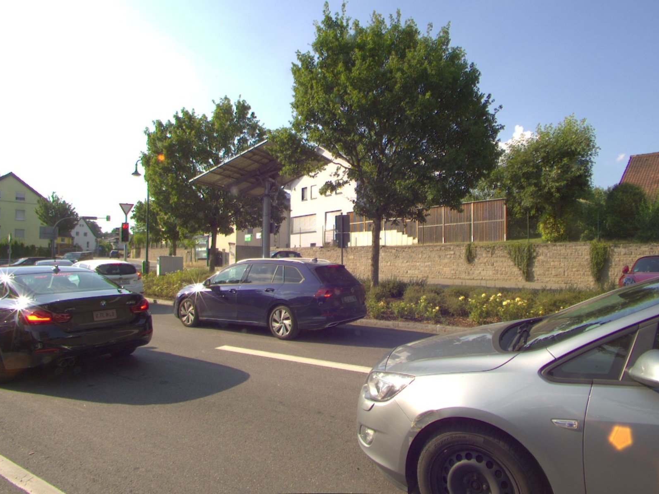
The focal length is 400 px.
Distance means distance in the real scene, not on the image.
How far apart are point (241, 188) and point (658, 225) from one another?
60.4ft

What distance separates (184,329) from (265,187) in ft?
30.1

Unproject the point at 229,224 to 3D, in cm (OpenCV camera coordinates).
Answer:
(-445, -98, 1798)

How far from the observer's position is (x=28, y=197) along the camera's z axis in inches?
2366

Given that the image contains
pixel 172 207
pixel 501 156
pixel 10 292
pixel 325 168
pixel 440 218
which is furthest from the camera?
pixel 440 218

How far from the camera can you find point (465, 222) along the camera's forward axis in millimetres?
26317

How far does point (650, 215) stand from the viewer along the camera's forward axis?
18445 millimetres

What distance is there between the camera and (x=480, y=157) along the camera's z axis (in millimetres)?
9325

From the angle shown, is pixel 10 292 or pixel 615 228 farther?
pixel 615 228

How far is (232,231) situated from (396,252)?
12179mm

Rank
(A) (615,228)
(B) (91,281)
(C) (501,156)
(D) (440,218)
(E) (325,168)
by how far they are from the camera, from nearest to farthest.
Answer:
(B) (91,281) < (C) (501,156) < (E) (325,168) < (A) (615,228) < (D) (440,218)

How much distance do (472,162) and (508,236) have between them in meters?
19.8

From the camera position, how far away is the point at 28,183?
5988cm

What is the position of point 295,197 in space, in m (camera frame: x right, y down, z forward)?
(-3.74, -5.21, 44.12)

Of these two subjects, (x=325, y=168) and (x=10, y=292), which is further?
(x=325, y=168)

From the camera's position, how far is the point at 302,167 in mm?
11415

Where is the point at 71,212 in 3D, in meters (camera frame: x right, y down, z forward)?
(-34.78, -4.51, 54.06)

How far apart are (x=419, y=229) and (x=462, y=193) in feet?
60.0

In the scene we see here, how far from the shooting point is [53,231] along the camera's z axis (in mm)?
49651

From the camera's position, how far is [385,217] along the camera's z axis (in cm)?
1367

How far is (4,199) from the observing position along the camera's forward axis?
58222 mm

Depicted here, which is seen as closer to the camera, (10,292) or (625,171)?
(10,292)

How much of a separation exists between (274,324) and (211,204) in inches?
535
